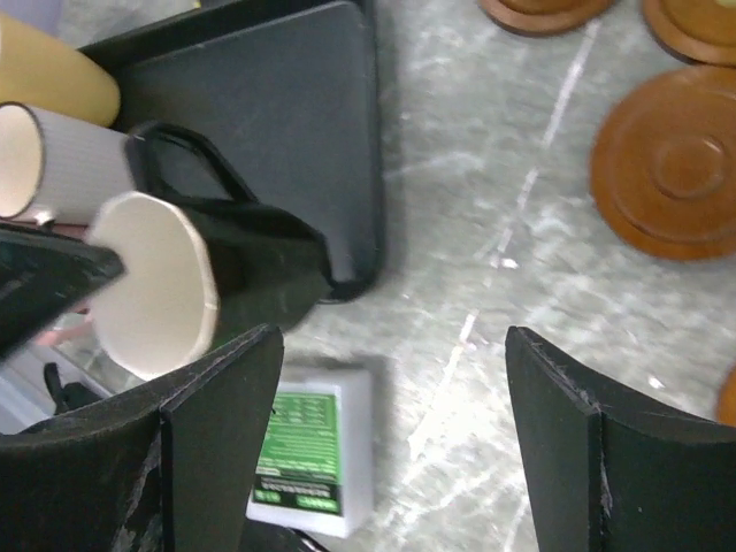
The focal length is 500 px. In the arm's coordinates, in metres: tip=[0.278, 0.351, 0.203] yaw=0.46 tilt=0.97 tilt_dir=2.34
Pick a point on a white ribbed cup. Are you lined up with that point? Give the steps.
White ribbed cup: at (50, 167)
Spot straight below the gripper: (524, 310)
Offset right in the picture ≈ -0.322 m
Offset up in the picture ≈ 0.104 m
Picture right, in the arm's axes = (cos(yaw), sin(yaw)) = (cos(0.46), sin(0.46)) = (0.896, 0.444)
Picture up, in the arm's axes = (-sin(yaw), cos(yaw)) = (-0.444, 0.896)
Move = offset right × picture right + offset up × picture up = -0.322 × (0.896, 0.444) + 0.104 × (-0.444, 0.896) = (-0.335, -0.050) m
New position = tip + move = (0.278, 0.351) + (-0.335, -0.050) = (-0.057, 0.301) m
Length of the move = √((-0.335)² + (-0.050)²) = 0.339 m
Lined up (within 0.02 m)? 0.339 ≥ 0.02, so no
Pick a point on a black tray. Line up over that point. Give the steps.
Black tray: at (252, 69)
Spot straight below the gripper: (524, 310)
Offset right in the picture ≈ -0.215 m
Offset up in the picture ≈ 0.192 m
Picture right, in the arm's axes = (cos(yaw), sin(yaw)) = (cos(0.46), sin(0.46)) = (0.896, 0.444)
Picture up, in the arm's axes = (-sin(yaw), cos(yaw)) = (-0.444, 0.896)
Move = offset right × picture right + offset up × picture up = -0.215 × (0.896, 0.444) + 0.192 × (-0.444, 0.896) = (-0.278, 0.077) m
New position = tip + move = (0.278, 0.351) + (-0.278, 0.077) = (0.000, 0.428) m
Length of the move = √((-0.278)² + 0.077²) = 0.288 m
Lined up to begin with (within 0.02 m)? 0.288 ≥ 0.02, so no
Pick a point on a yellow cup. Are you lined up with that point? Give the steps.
Yellow cup: at (2, 62)
Spot straight below the gripper: (524, 310)
Offset right in the picture ≈ -0.356 m
Offset up in the picture ≈ 0.182 m
Picture right, in the arm's axes = (cos(yaw), sin(yaw)) = (cos(0.46), sin(0.46)) = (0.896, 0.444)
Picture up, in the arm's axes = (-sin(yaw), cos(yaw)) = (-0.444, 0.896)
Move = offset right × picture right + offset up × picture up = -0.356 × (0.896, 0.444) + 0.182 × (-0.444, 0.896) = (-0.400, 0.005) m
New position = tip + move = (0.278, 0.351) + (-0.400, 0.005) = (-0.122, 0.356) m
Length of the move = √((-0.400)² + 0.005²) = 0.400 m
Lined up (within 0.02 m)? 0.400 ≥ 0.02, so no
